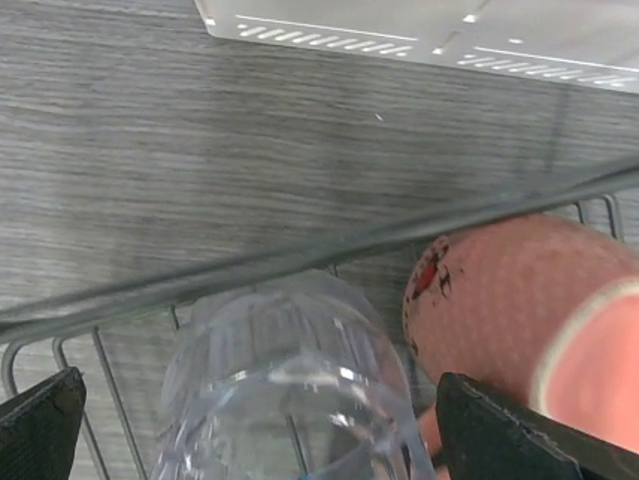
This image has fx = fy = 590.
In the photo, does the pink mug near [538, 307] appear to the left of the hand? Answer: Nope
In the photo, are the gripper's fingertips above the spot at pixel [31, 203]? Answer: Nope
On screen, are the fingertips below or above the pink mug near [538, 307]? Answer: Below
